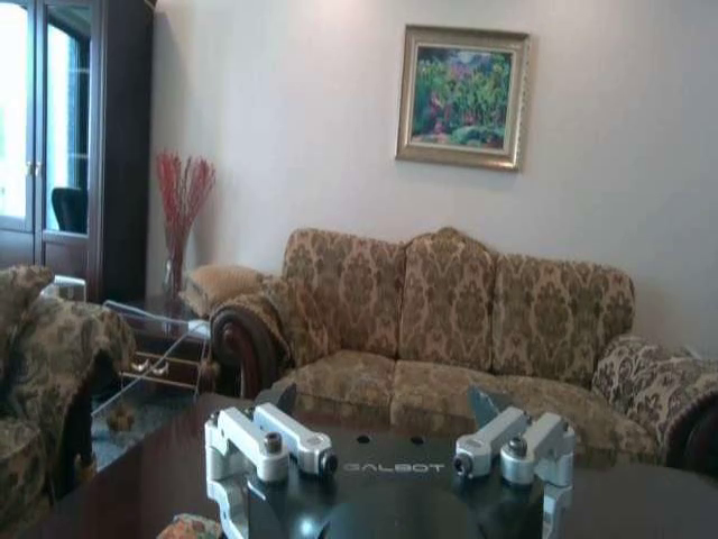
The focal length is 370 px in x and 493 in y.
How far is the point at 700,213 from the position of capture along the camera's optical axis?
2211 millimetres

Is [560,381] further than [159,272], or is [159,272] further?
[159,272]

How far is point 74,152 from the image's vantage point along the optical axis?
7.494ft

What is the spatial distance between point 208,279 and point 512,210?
189.9cm

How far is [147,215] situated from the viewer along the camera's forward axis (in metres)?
2.637

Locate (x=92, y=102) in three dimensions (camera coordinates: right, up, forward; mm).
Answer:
(-1663, 778, 2199)

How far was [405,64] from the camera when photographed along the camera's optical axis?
2.361 metres

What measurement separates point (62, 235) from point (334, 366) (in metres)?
1.932

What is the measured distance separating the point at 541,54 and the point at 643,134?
72.3 cm

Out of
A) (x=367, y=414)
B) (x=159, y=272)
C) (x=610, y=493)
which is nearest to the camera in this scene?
(x=610, y=493)

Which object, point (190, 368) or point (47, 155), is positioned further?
point (47, 155)

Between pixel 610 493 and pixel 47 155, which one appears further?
pixel 47 155

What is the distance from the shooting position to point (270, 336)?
1.661 meters

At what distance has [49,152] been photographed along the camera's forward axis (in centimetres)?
229.1

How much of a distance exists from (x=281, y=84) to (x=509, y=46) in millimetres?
1506

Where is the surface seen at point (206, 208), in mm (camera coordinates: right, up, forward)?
(-1128, 347, 2587)

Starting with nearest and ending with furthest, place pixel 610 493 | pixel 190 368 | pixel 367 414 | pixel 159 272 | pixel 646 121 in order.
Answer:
pixel 610 493 → pixel 367 414 → pixel 190 368 → pixel 646 121 → pixel 159 272

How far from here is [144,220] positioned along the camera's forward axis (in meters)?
2.616

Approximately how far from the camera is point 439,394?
156.2cm

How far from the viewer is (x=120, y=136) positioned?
2.339m

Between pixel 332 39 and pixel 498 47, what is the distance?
3.536 feet

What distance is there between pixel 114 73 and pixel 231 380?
1705 mm

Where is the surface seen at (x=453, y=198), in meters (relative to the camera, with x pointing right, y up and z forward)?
(0.583, 0.369, 2.389)
